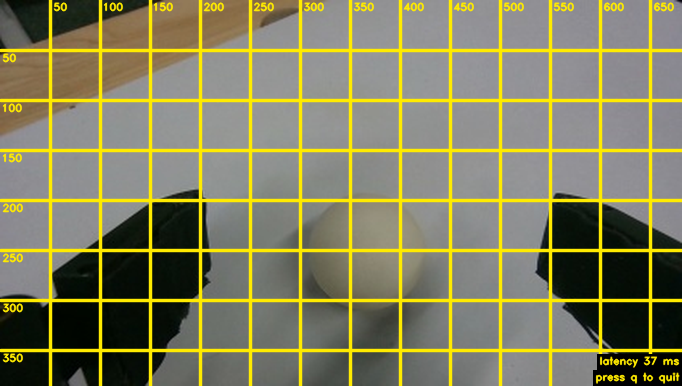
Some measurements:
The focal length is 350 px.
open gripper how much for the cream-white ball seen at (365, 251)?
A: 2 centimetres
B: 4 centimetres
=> B
